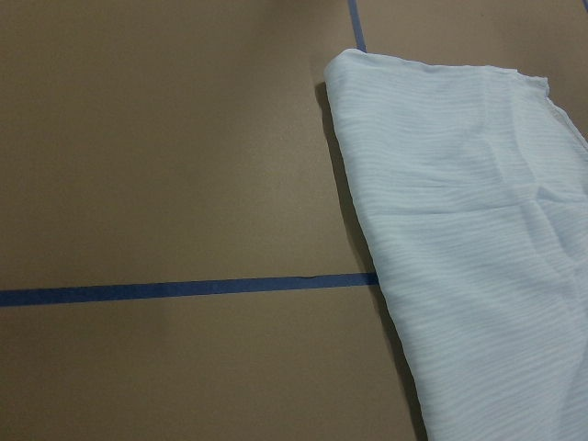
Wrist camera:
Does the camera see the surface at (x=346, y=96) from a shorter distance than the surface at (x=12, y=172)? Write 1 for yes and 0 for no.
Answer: 0
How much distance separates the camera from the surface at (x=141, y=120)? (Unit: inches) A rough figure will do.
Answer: Looks like 13 inches.
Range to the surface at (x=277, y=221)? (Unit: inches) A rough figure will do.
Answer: Roughly 13 inches from the viewpoint.
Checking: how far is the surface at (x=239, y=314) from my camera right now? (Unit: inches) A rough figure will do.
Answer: Roughly 12 inches from the viewpoint.
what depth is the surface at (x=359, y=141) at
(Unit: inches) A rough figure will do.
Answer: Around 15 inches.
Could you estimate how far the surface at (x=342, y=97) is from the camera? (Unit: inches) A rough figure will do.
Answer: About 15 inches from the camera.
